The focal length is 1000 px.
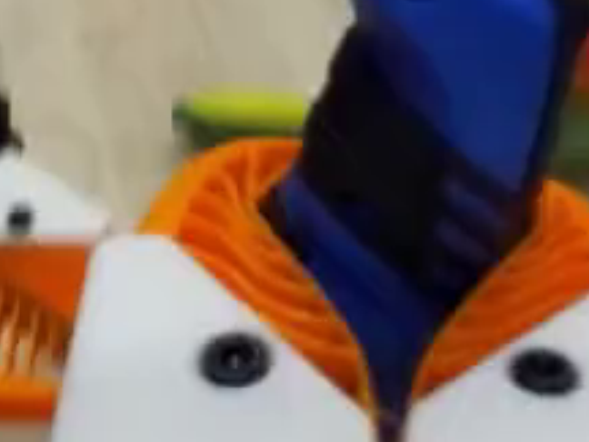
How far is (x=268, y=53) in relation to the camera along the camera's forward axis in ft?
2.28

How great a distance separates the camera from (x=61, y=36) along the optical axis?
2.252 ft

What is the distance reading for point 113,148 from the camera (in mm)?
630

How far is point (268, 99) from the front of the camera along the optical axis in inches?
24.65

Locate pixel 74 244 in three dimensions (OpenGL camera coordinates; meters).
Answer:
(-0.078, -0.008, -0.365)

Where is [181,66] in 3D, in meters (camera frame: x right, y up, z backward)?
(-0.077, 0.106, -0.680)

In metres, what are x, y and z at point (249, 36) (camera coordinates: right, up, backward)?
(-0.032, 0.131, -0.703)

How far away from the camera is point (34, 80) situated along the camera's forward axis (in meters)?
0.66

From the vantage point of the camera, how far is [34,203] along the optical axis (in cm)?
38.4

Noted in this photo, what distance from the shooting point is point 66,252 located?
36.3cm

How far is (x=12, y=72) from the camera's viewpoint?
0.66m

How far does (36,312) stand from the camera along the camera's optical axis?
14.18 inches
